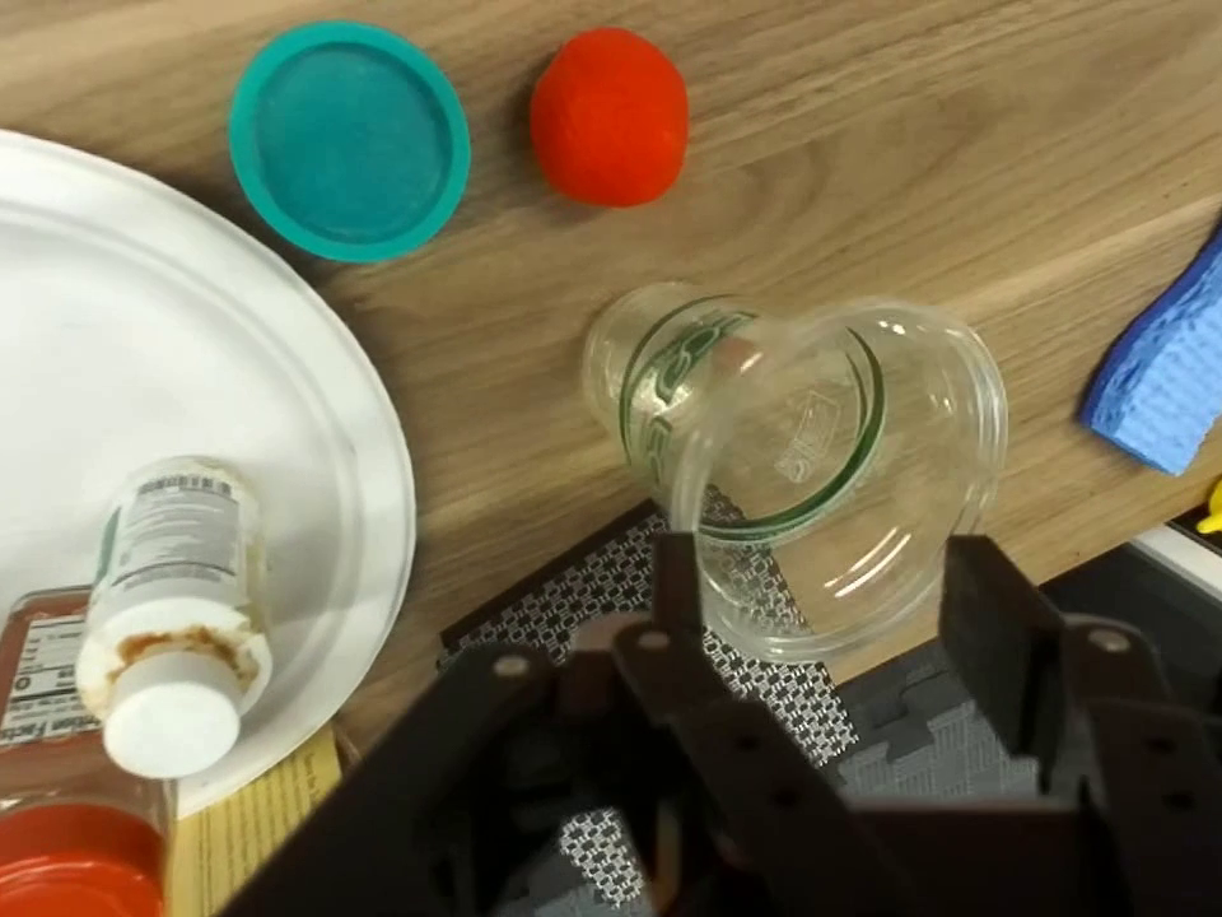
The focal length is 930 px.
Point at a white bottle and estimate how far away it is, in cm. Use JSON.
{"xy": [173, 670], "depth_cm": 20.2}
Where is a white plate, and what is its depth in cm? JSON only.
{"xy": [83, 335], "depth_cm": 24.9}
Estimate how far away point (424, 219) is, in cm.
21.8
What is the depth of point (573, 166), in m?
0.247
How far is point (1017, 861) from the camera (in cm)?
8.8
